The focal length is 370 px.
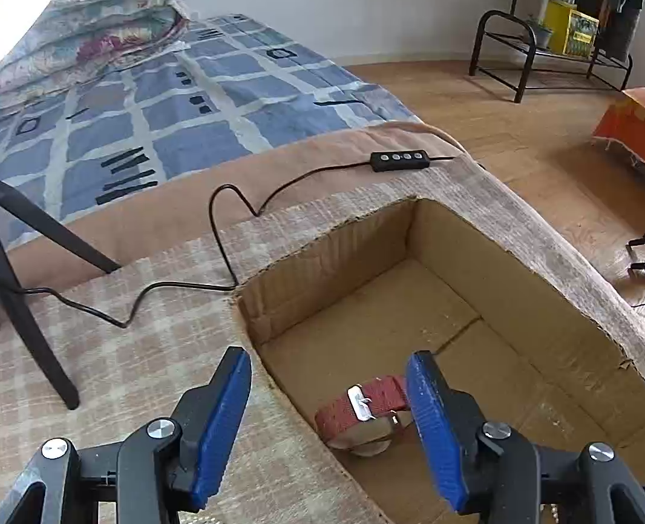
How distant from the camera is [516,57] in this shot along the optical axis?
1780 millimetres

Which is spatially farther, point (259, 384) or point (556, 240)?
point (556, 240)

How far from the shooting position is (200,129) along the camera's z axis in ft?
1.603

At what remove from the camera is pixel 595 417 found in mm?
196

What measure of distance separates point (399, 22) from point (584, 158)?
1016mm

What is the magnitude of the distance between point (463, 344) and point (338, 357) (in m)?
0.091

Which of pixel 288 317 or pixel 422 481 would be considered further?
pixel 288 317

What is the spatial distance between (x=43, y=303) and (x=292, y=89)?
1.645 ft

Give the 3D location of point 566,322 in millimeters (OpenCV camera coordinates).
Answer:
(161, 40, 207)

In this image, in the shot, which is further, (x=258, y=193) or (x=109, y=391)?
(x=258, y=193)

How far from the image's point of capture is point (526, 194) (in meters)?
0.926

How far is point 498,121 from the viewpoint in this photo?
1.233 meters

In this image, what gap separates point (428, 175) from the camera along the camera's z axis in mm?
384

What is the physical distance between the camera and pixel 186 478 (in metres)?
0.064

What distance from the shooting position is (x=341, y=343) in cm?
25.0

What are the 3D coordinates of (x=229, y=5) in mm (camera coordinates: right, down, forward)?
(-349, -952, 1113)

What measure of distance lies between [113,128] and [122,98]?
0.448 feet

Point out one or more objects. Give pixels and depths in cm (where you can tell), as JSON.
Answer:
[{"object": "black tripod", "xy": [3, 268]}, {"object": "red-strapped watch", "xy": [363, 412], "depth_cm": 16.8}]
